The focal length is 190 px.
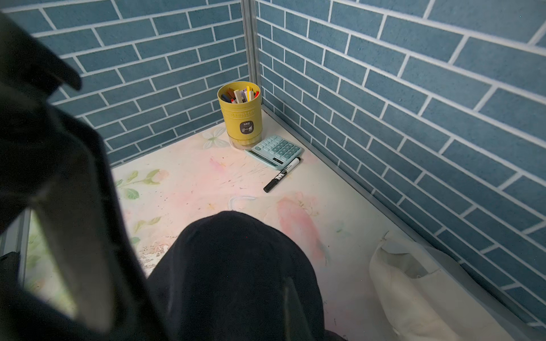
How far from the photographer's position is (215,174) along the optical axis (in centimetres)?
55.3

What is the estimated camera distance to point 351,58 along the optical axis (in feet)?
1.322

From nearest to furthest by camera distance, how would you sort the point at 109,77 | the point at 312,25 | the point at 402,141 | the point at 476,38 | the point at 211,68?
the point at 476,38 → the point at 402,141 → the point at 312,25 → the point at 109,77 → the point at 211,68

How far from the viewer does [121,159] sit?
628mm

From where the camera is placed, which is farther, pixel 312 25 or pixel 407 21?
pixel 312 25

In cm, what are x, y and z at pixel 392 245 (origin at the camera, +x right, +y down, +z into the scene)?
(19.3, 10.7, 31.9)

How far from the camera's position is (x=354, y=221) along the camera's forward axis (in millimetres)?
469

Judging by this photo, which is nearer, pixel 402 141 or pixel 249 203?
pixel 402 141

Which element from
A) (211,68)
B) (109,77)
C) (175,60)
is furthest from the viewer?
(211,68)

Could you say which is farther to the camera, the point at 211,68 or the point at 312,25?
the point at 211,68

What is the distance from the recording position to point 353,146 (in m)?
0.503

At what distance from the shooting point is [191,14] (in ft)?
1.732

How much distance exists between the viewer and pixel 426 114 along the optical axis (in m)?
0.337

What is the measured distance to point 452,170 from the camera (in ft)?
1.126

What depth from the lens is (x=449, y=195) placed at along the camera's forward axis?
366 millimetres

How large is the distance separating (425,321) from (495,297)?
0.224m

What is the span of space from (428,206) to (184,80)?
28.93 inches

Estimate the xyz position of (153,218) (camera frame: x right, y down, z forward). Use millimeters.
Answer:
(-301, 95, 469)

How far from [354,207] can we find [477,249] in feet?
0.761

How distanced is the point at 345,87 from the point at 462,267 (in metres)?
0.444

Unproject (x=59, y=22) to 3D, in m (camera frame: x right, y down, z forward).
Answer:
(-0.454, -0.302, 0.403)

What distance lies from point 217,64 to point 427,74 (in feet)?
1.922

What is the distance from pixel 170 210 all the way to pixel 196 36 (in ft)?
1.559
